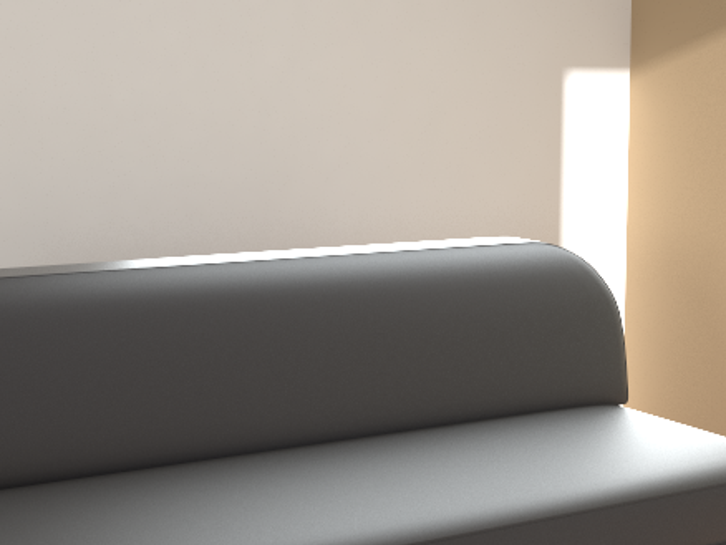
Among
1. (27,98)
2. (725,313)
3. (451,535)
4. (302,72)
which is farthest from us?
(725,313)

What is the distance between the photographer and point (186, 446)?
2961 millimetres

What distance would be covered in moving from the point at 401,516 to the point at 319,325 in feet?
2.15

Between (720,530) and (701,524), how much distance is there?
0.19 feet

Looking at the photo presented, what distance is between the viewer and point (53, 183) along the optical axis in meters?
3.86

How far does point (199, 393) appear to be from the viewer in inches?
118

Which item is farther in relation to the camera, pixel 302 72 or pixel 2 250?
pixel 302 72

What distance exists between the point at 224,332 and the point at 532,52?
1.99 metres

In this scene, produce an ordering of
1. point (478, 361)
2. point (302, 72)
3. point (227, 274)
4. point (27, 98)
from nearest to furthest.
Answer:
point (227, 274) < point (478, 361) < point (27, 98) < point (302, 72)

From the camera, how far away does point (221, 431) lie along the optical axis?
3006mm

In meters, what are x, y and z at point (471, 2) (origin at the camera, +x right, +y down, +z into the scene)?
(0.34, -0.85, 4.53)

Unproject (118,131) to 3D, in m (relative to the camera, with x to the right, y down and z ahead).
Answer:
(-0.67, -0.38, 3.94)

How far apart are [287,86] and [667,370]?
1639 mm

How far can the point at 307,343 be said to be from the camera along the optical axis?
3.18 metres

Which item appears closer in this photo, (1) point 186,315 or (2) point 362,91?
(1) point 186,315

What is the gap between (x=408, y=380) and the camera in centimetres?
328

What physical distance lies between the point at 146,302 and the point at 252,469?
0.41m

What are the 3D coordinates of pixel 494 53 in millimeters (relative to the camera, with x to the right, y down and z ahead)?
(418, -695, 4605)

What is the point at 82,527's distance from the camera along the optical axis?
2549 millimetres

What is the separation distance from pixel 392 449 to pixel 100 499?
2.19ft

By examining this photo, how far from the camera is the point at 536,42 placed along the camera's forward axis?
185 inches

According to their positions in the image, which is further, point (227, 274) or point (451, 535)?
point (227, 274)

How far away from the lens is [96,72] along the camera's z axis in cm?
388
